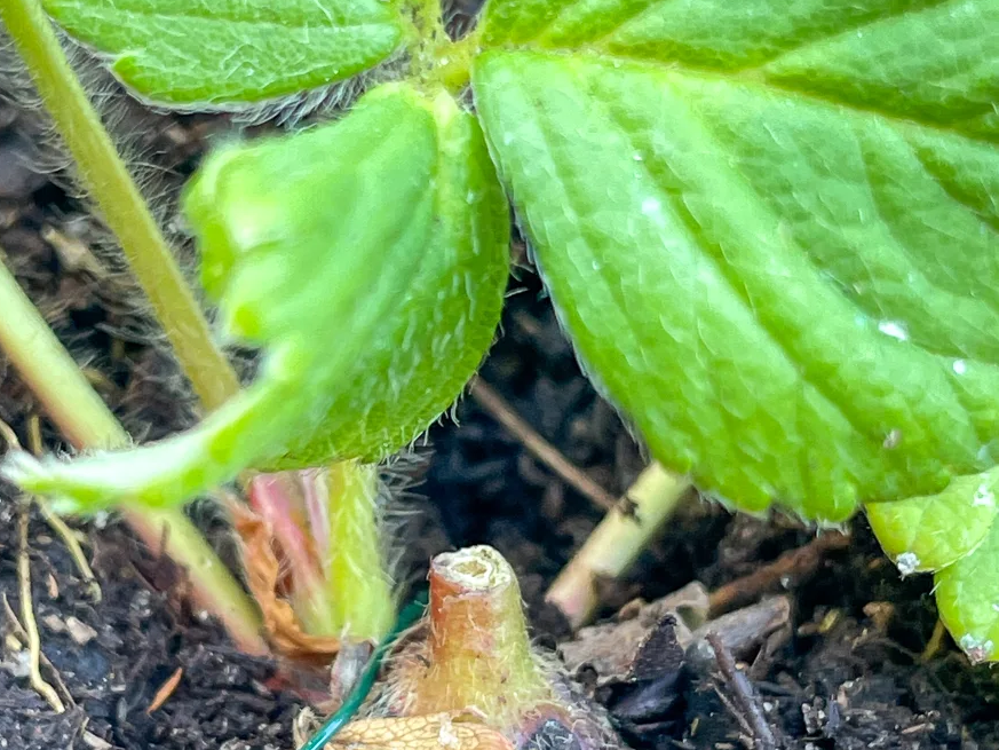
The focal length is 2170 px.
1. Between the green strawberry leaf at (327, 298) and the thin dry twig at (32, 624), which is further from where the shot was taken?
thin dry twig
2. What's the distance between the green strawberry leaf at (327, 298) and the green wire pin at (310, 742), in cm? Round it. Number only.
5
